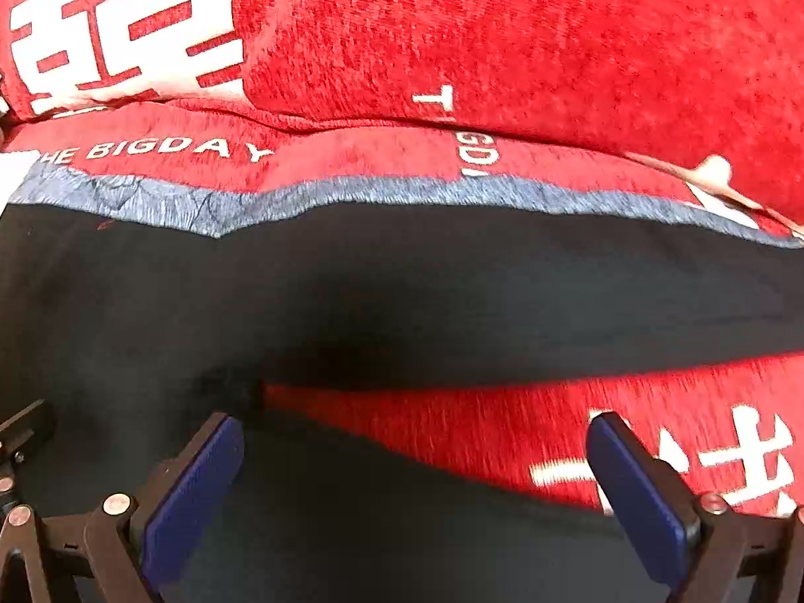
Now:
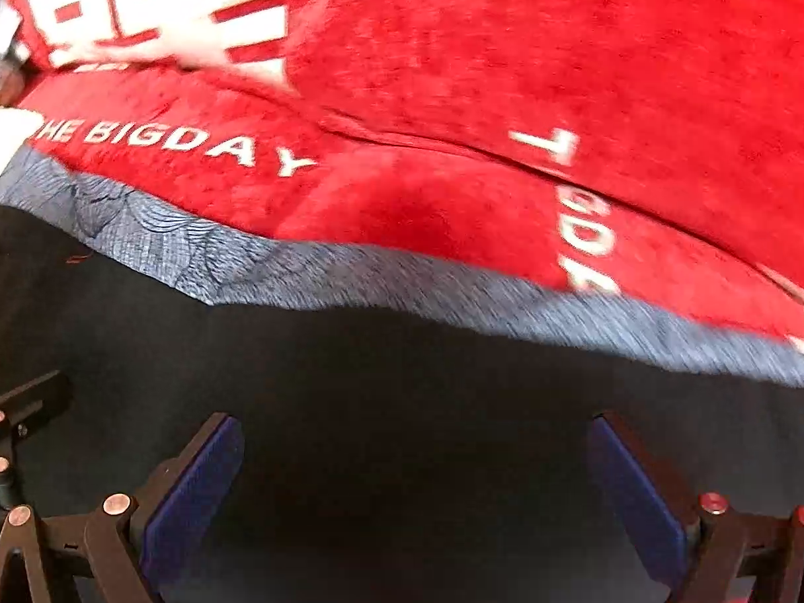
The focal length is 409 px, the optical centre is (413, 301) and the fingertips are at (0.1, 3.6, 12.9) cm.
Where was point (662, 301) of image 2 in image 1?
[539, 178]
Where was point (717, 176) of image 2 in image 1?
[560, 88]
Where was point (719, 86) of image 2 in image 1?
[544, 25]
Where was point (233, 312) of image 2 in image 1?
[236, 236]
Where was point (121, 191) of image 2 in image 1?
[134, 180]
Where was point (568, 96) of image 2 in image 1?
[445, 61]
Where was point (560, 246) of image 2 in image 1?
[459, 163]
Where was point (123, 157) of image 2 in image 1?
[125, 162]
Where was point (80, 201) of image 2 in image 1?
[101, 189]
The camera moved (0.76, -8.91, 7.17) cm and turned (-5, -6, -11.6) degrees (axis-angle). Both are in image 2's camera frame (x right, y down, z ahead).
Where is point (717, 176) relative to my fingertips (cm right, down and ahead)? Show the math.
Match in image 1: (560, 88)
Lens distortion: too large to triangulate
Estimated depth ≈ 18.3 cm
Right of the camera ≈ 17.9 cm
Down from the camera ≈ -7.4 cm
Offset = (right, down, depth) - fingertips = (17.9, -7.4, 18.3) - (0.1, 3.6, 12.9) = (17.8, -11.0, 5.4) cm
Between the fingers? no
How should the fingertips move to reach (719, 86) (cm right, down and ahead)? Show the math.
Match in image 1: (544, 25)
Lens distortion: too large to triangulate
Estimated depth ≈ 14.7 cm
Right of the camera ≈ 16.2 cm
Down from the camera ≈ -11.4 cm
Offset = (right, down, depth) - fingertips = (16.2, -11.4, 14.7) - (0.1, 3.6, 12.9) = (16.1, -15.0, 1.8) cm
Between the fingers? no
